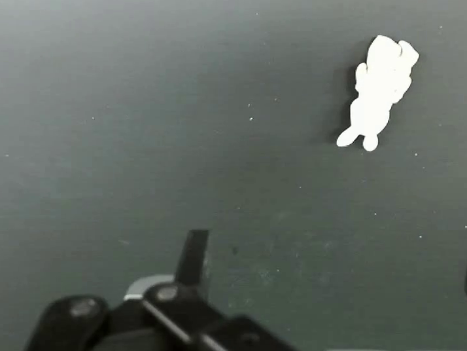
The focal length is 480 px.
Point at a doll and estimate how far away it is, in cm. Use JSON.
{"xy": [376, 92], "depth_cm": 40.5}
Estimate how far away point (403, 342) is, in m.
0.568
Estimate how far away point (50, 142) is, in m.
0.454
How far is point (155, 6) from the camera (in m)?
0.393
